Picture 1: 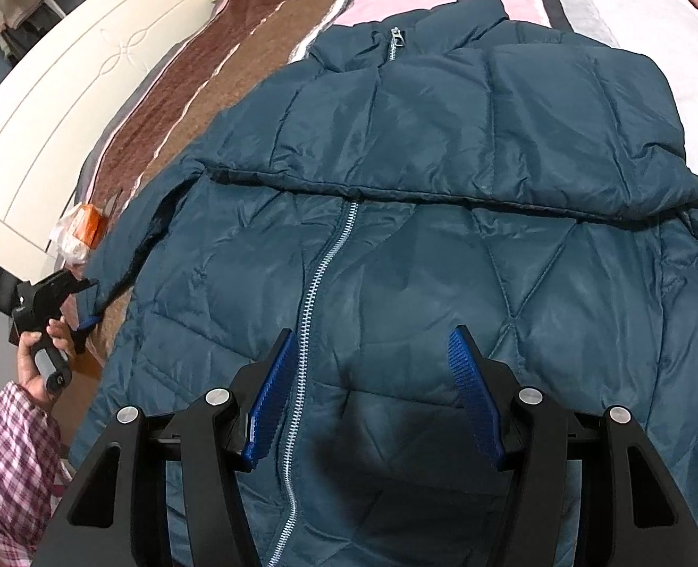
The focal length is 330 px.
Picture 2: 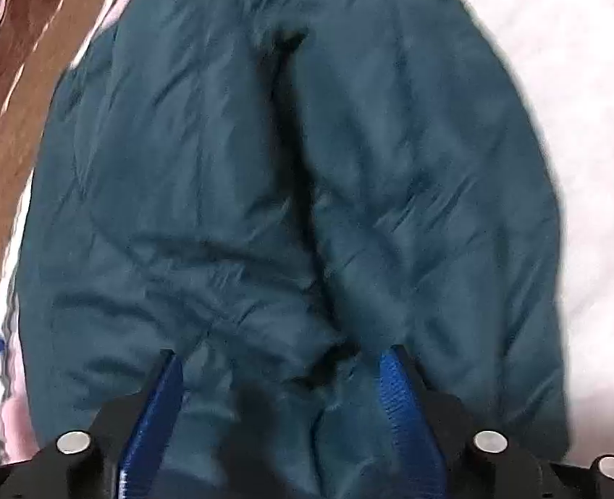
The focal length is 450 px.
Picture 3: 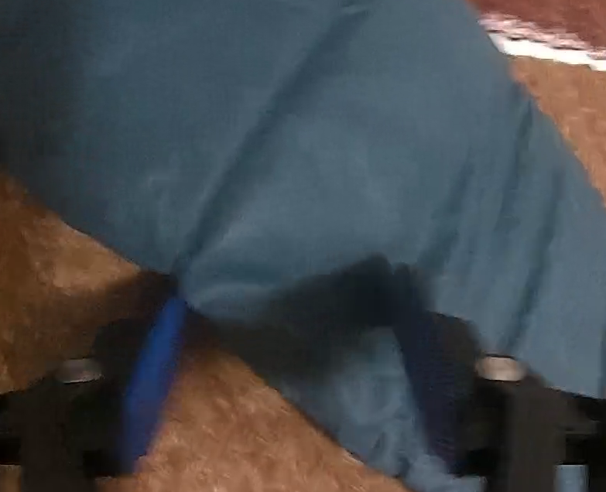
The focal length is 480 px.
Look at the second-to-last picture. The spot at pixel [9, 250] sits 46.0 centimeters from the camera.
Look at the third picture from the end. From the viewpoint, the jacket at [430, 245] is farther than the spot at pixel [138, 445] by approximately 12.6 centimeters.
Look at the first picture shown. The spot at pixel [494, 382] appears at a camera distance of 8.3 centimeters.
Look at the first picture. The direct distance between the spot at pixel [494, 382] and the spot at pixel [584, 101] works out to 21.7 centimeters.
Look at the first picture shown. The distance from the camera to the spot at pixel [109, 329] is 38.5 centimeters.
